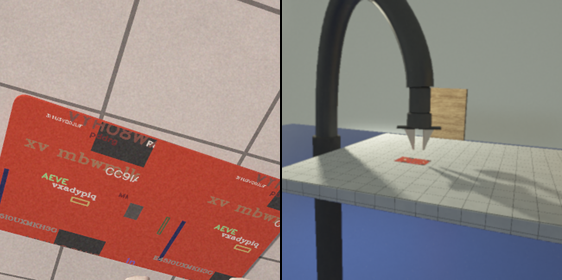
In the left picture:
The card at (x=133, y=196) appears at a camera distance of 14.6 cm.
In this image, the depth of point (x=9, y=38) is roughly 11.8 cm.
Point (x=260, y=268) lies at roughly 16.5 cm from the camera.
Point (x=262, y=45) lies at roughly 11.3 cm from the camera.
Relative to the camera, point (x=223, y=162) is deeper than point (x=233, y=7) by 2.7 cm.
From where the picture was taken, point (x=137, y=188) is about 14.4 cm away.
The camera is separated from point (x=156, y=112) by 12.7 cm.
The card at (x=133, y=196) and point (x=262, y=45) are 5.9 cm apart.
